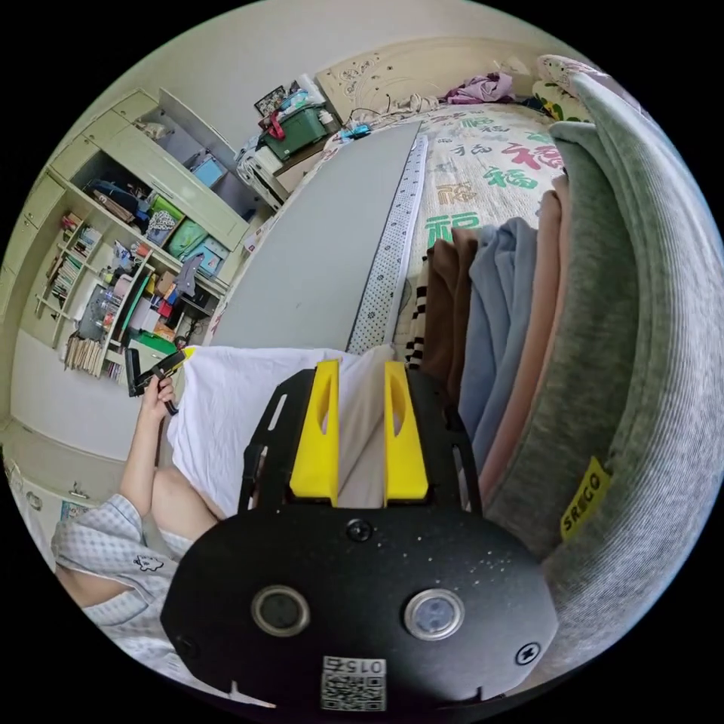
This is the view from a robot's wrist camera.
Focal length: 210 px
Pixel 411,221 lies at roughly 288 mm from the camera.
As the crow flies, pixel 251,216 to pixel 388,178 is 2427 mm.
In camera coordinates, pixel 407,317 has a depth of 233 mm.
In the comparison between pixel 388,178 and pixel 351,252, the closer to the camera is pixel 351,252.
